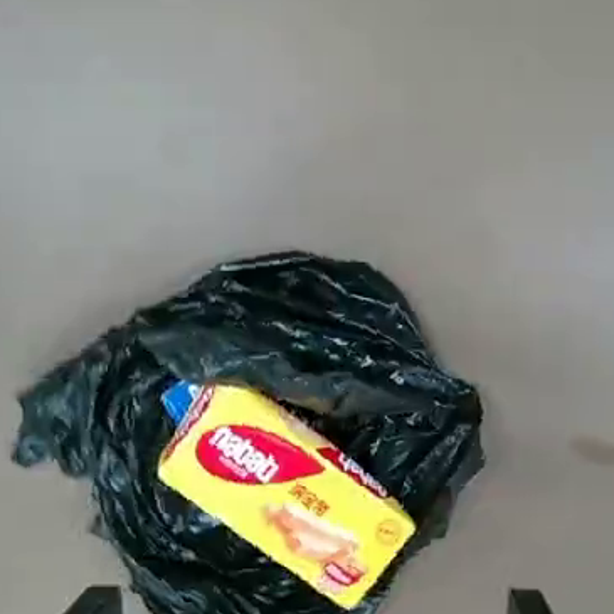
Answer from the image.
Operator: In a frame centered on the blue packet at pixel [177, 397] with image x pointing right, is the x coordinate of the yellow packet at pixel [291, 498] positive or negative?
Robot: positive
Operator: Imagine arms parked at each side of the frame. Which arm, left or right, would need to stretch less to reach the blue packet at pixel [177, 397]?
Robot: left
